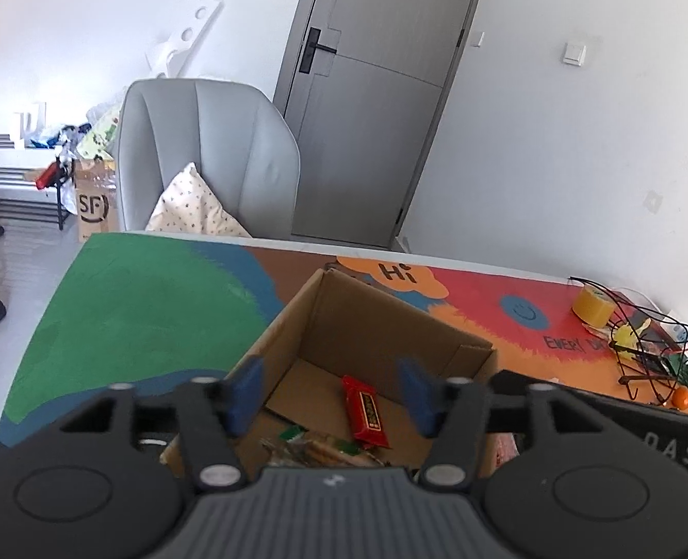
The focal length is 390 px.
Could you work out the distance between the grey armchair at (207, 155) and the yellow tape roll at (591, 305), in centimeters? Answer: 87.0 cm
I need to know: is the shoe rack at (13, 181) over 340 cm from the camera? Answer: No
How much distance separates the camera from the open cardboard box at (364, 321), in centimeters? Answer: 31.1 cm
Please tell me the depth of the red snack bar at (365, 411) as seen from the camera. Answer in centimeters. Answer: 28.9 cm
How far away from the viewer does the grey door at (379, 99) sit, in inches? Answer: 71.7 in
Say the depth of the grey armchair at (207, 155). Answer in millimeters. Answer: 820 mm
